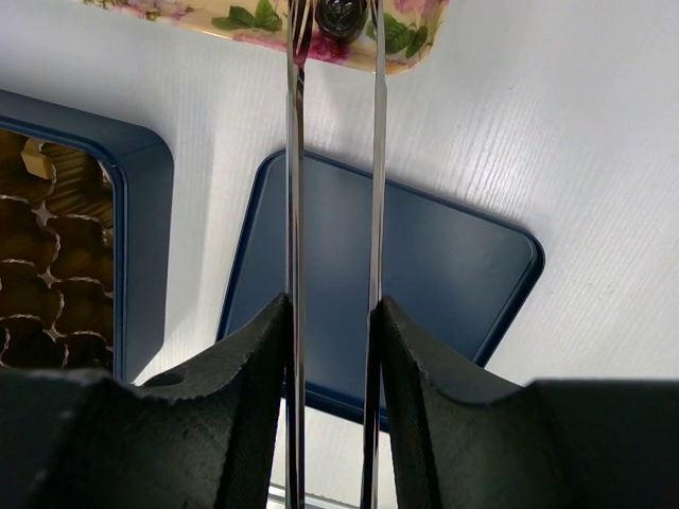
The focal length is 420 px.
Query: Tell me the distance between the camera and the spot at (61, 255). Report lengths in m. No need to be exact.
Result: approximately 0.25 meters
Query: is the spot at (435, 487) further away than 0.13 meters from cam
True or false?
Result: false
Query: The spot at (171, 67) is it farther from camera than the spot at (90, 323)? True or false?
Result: false
